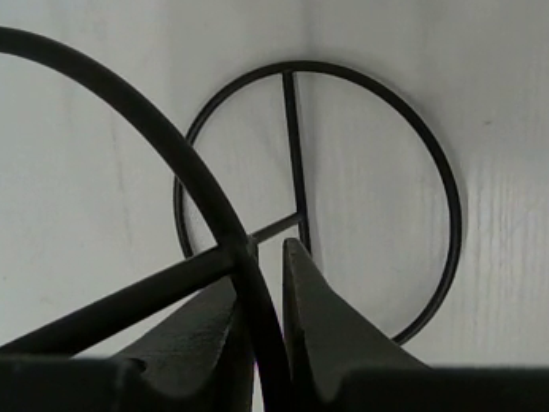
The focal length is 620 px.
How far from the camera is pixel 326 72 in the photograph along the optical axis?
0.885ft

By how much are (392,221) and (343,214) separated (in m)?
0.023

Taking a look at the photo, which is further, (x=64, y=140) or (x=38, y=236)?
(x=38, y=236)

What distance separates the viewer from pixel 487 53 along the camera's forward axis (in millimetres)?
243

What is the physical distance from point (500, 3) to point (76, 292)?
28.0 cm

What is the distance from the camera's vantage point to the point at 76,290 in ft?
1.226

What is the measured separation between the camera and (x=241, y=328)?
4.00 inches

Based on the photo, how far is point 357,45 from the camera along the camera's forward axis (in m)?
0.263

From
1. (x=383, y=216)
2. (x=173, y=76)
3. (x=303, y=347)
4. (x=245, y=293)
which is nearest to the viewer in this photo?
(x=303, y=347)

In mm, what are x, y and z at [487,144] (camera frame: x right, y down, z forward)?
(87, -25, 252)

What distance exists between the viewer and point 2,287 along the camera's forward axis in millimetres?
402

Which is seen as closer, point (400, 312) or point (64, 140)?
point (400, 312)

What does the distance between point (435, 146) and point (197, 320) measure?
187 mm

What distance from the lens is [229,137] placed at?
0.990 feet

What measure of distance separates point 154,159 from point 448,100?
0.500ft

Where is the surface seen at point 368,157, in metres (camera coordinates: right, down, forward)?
(0.042, -0.022, 0.275)

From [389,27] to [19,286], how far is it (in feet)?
0.919

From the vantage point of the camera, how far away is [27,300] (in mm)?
394

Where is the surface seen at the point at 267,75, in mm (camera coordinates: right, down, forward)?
(-3, -60, 282)

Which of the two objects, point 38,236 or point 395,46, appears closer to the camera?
point 395,46

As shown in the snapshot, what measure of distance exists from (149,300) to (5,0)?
0.970ft

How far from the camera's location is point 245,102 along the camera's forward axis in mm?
293

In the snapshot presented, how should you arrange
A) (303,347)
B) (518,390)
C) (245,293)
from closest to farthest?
(518,390), (303,347), (245,293)
